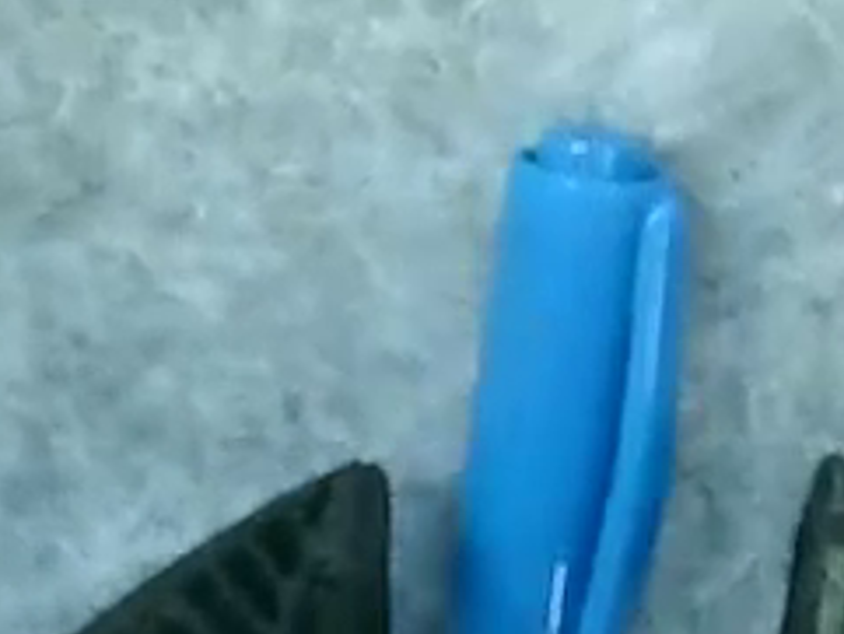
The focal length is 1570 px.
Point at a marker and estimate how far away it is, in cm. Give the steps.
Location: (565, 394)
Opposite edges: (451, 587), (632, 611)
Size in the image = sqrt((632 - 451)**2 + (611 - 587)**2) = 183 px
True size ~ 1.4 cm
Distance from the camera = focal length * true size / size in the image = 1570 * 1.4 / 183 = 12.0 cm
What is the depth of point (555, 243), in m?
0.112
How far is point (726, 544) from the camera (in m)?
0.123
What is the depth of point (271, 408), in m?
0.125
